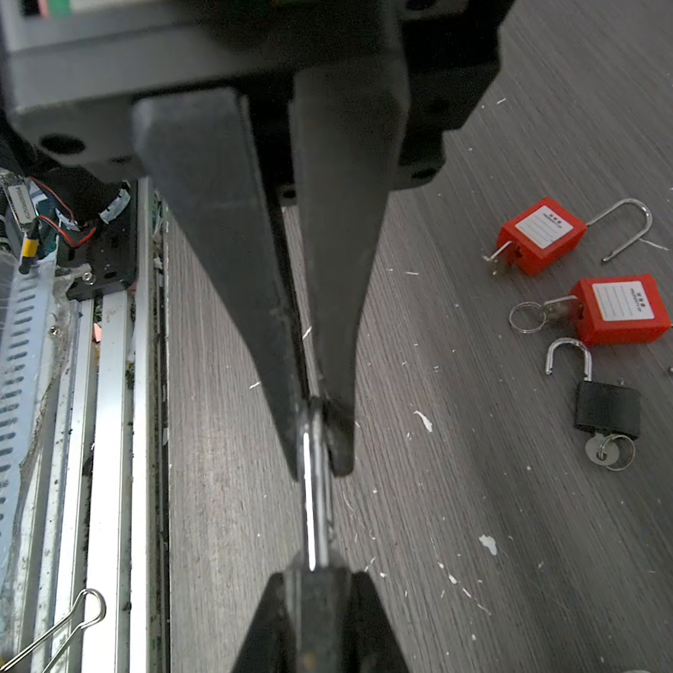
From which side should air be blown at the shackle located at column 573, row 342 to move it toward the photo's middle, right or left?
Right.
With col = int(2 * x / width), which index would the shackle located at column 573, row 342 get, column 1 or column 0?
Column 1.
